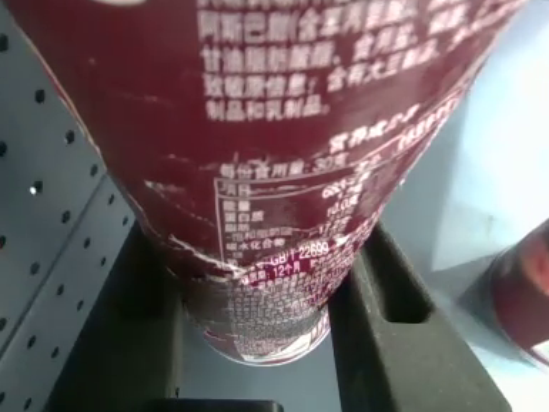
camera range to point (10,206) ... 14.8 centimetres
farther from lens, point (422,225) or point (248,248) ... point (422,225)
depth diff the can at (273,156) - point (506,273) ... -17.5 centimetres
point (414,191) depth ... 27.1 centimetres
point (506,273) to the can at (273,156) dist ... 20.6 centimetres
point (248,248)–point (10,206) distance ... 12.1 centimetres
